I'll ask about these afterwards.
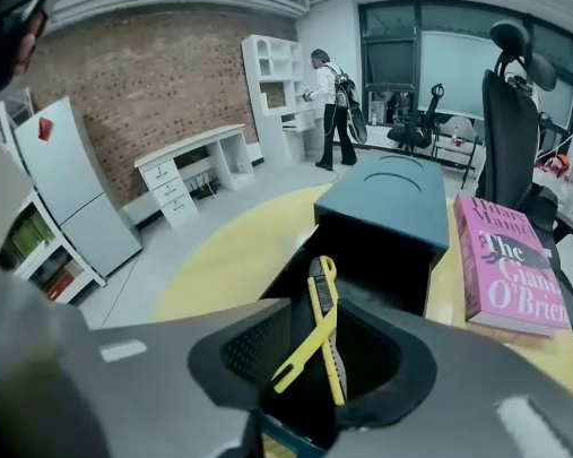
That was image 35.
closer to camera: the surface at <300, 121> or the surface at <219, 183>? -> the surface at <300, 121>
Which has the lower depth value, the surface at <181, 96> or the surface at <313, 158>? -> the surface at <181, 96>
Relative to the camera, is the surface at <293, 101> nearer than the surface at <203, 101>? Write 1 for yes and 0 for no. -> 0
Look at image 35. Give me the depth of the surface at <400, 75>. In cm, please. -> approximately 166 cm
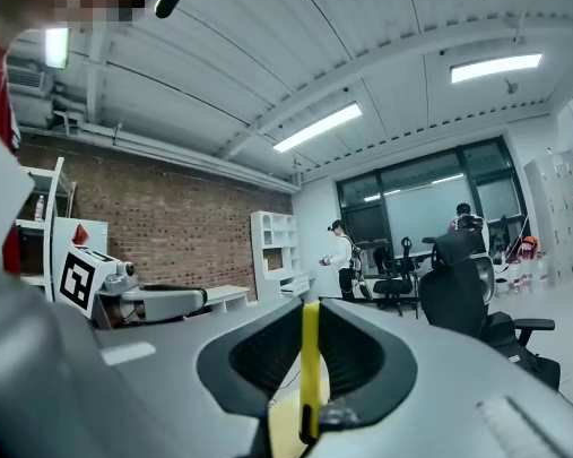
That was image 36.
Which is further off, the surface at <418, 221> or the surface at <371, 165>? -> the surface at <371, 165>
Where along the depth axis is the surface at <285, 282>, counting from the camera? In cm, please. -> approximately 274 cm
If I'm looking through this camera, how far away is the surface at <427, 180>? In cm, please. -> approximately 240 cm
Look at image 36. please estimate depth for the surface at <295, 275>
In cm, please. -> approximately 281 cm
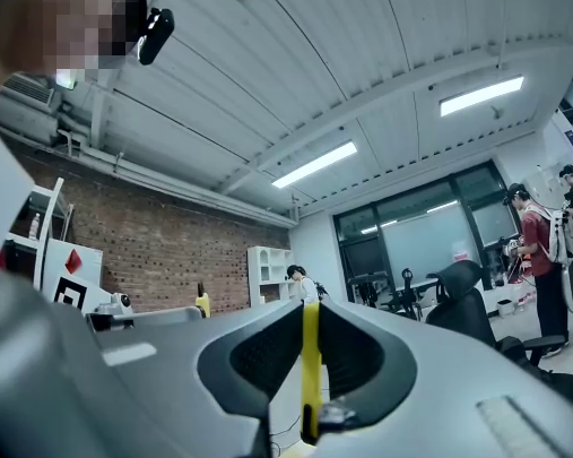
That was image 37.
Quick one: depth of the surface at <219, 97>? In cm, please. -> approximately 136 cm
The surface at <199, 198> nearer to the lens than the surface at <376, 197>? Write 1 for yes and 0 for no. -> 1
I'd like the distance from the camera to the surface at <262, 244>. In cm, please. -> approximately 343 cm
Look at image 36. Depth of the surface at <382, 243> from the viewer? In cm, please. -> approximately 296 cm
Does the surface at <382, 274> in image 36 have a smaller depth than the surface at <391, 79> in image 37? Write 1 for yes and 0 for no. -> 0
